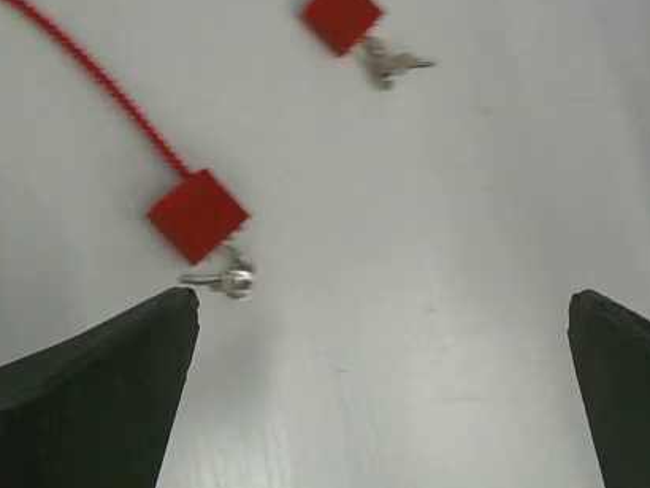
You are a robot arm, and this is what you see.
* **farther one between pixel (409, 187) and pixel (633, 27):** pixel (633, 27)
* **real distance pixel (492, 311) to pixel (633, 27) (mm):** 240
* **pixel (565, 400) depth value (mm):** 344
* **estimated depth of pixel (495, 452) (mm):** 324
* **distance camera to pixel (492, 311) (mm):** 336
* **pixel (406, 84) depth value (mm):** 339
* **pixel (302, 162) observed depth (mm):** 311
